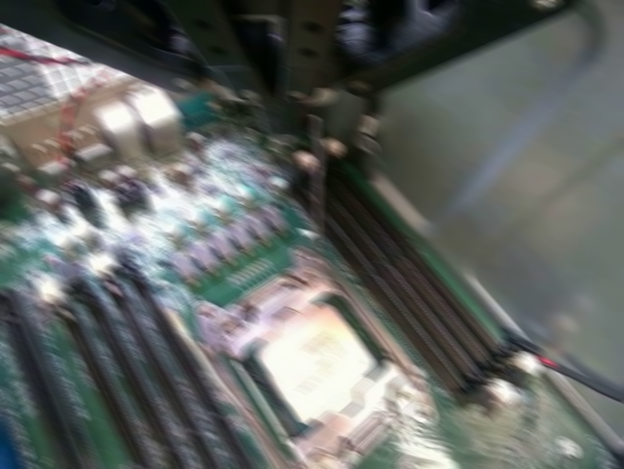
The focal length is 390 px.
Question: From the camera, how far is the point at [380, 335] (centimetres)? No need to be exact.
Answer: Roughly 19 centimetres

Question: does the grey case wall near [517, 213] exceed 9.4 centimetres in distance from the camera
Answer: Yes

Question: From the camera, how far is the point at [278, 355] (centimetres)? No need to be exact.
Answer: Roughly 17 centimetres

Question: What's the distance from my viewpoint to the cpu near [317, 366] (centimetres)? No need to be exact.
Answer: Roughly 17 centimetres

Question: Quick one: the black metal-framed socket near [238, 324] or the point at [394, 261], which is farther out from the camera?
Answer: The point at [394, 261]

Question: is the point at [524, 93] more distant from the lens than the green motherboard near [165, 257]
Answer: No

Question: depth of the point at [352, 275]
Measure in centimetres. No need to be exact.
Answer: Roughly 20 centimetres

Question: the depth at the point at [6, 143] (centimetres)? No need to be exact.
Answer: Roughly 18 centimetres

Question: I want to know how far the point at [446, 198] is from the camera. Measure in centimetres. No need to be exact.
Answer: Roughly 20 centimetres

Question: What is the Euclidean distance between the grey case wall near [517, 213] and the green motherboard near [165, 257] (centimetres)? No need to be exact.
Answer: Roughly 17 centimetres

